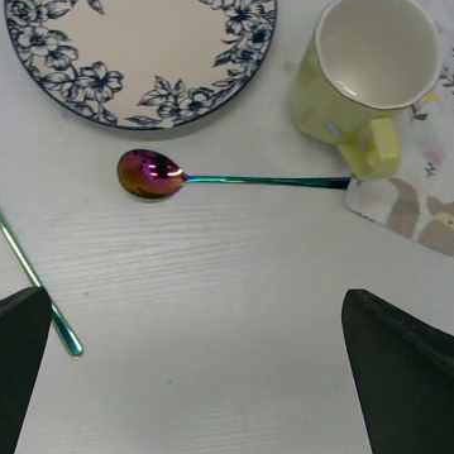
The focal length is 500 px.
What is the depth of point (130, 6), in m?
0.416
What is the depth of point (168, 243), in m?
0.396
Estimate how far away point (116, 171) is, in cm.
38.7
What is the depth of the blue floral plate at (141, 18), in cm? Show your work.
True size ≈ 21.6 cm
Edges: (8, 30), (273, 30)
Apparent size = 273 - 8 = 265 px
Depth = focal length * true size / apparent size = 500 * 21.6 / 265 = 40.8 cm
